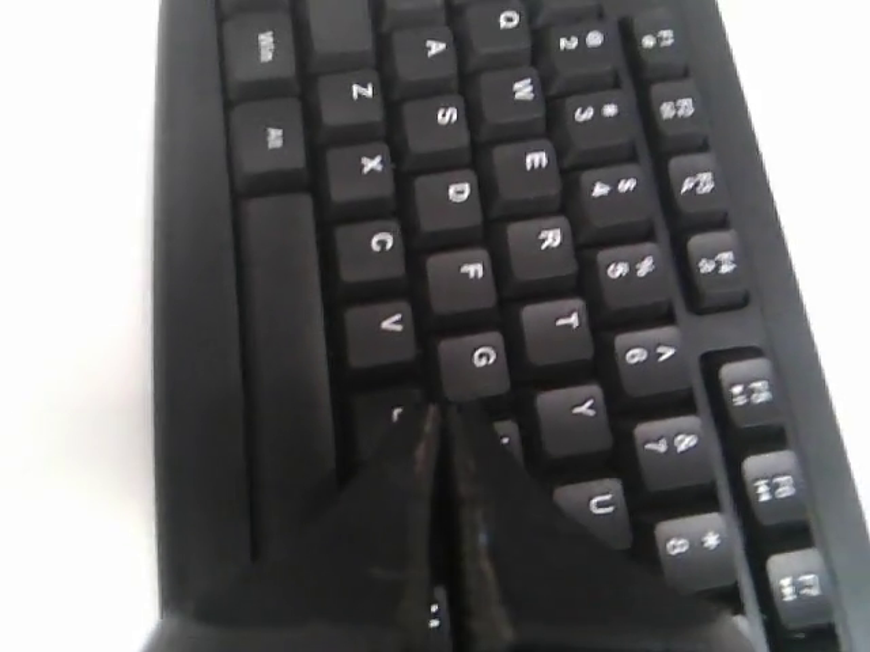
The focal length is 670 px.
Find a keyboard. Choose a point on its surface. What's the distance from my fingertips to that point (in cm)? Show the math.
Where the fingertips would meet: at (442, 486), depth ≈ 12.0 cm
Keyboard: at (496, 203), depth ≈ 15.4 cm
Ahead = object depth − fingertip depth = 15.4 − 12.0 = 3.4 cm
Right of the fingertips ≈ 1.3 cm
Down from the fingertips ≈ -5.6 cm
Straight-line distance = √(ahead² + right² + down²) = √(3.4² + 1.3² + (-5.6)²) = 6.7 cm
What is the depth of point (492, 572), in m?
0.063
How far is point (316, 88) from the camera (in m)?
0.161
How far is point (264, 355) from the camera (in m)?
0.144
